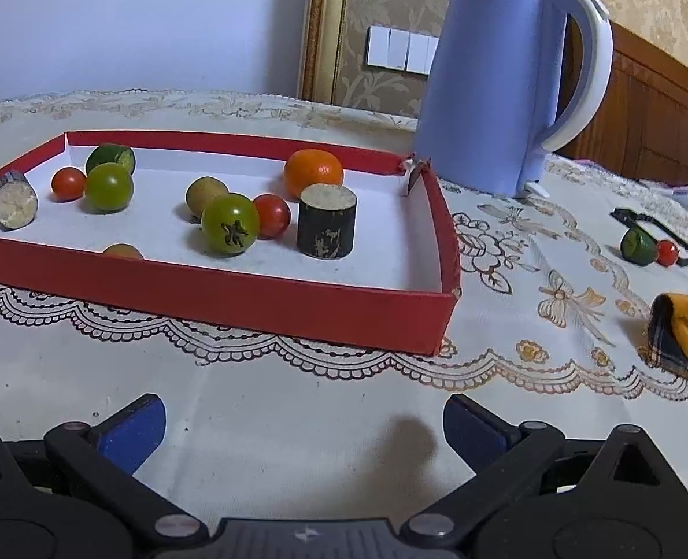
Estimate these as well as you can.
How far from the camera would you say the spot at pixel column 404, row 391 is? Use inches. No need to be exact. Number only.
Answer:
7
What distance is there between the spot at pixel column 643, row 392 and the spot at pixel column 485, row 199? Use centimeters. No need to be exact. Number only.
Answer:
24
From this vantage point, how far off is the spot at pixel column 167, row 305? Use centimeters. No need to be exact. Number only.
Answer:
19
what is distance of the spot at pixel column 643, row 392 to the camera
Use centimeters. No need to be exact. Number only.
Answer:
20
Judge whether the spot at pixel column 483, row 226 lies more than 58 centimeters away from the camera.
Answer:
No
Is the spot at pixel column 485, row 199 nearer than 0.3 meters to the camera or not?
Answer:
No
